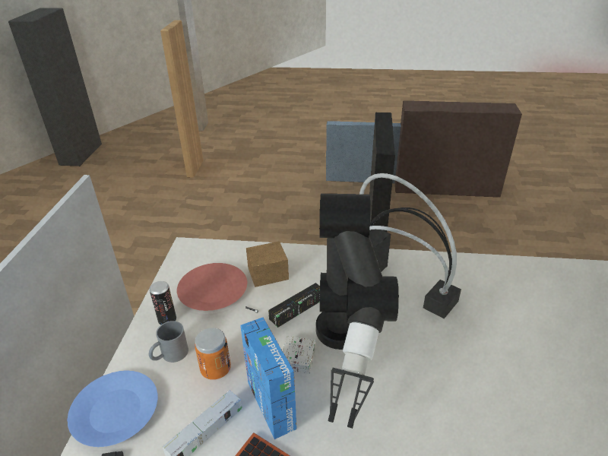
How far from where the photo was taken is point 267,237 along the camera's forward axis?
2865 millimetres

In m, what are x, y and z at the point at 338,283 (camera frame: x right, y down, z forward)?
(0.086, 0.139, 1.217)

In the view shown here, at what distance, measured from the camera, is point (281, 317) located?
138.3 cm

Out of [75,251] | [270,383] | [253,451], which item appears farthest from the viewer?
[75,251]

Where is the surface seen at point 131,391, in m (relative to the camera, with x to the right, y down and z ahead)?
(-0.432, 0.411, 1.225)

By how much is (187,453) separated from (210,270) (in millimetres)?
623

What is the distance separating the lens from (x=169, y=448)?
3.501 ft

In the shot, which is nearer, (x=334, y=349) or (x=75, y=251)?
(x=334, y=349)

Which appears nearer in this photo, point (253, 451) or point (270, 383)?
point (270, 383)

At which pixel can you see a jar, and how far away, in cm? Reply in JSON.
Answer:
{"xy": [212, 353], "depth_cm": 119.7}

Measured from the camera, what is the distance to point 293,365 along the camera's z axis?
125.6cm

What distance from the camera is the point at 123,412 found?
117.9 centimetres

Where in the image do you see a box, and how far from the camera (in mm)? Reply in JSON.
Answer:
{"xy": [299, 353], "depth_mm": 1283}

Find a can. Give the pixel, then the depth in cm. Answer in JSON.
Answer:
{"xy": [163, 302], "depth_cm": 134.8}

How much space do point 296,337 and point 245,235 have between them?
1570 mm

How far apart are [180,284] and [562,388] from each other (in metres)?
1.098

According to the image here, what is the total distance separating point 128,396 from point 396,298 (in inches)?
27.78

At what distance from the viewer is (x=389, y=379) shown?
49.07 inches

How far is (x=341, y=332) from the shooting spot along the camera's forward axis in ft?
4.345

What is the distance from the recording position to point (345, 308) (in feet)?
4.119
